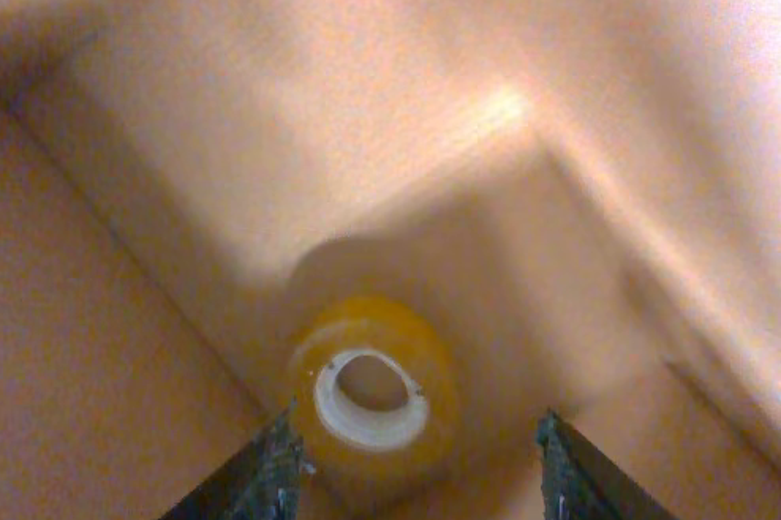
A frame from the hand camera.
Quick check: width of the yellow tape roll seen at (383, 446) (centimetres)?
5.3

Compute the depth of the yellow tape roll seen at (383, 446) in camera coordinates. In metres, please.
0.172

